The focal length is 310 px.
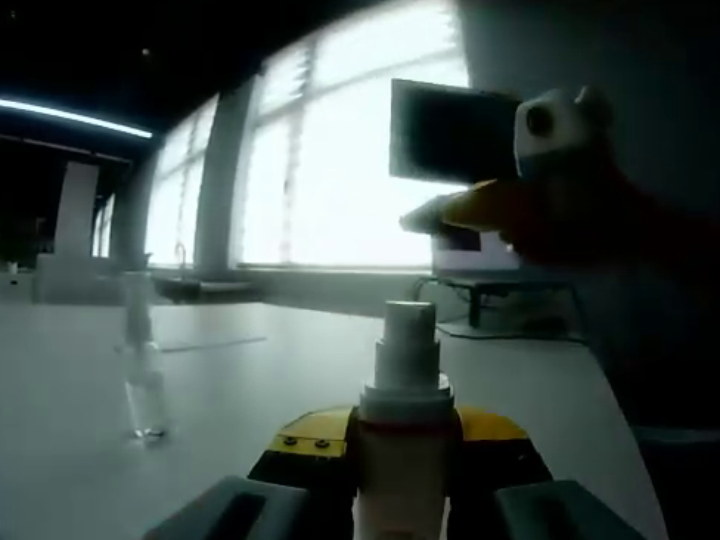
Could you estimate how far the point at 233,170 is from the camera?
2244 mm

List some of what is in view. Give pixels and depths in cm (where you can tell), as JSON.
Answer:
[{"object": "clear cover", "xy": [145, 374]}, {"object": "pump bottle", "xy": [400, 523], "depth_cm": 7.9}, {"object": "white table", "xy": [40, 434]}]

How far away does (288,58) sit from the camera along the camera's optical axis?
2.158 meters

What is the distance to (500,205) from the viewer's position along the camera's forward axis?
0.134 meters

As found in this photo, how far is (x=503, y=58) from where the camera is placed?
1.138 meters

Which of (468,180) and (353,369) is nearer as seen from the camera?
(353,369)

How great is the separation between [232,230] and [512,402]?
223.2 cm

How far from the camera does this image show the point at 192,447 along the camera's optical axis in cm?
17.2

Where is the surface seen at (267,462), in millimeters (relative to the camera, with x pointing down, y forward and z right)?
(53, 71, -27)

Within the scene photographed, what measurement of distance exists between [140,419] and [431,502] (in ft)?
0.679

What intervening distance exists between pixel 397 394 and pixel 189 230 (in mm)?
3056

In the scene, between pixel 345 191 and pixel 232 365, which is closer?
pixel 232 365

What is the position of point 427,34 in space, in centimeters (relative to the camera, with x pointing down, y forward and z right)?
(-143.8, 146.3, 37.1)

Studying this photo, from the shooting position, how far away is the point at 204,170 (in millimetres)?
2532

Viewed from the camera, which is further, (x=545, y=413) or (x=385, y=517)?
(x=545, y=413)

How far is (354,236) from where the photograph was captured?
1.623m

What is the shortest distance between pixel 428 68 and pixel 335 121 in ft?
2.137

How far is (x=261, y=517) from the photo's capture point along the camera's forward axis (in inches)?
1.75
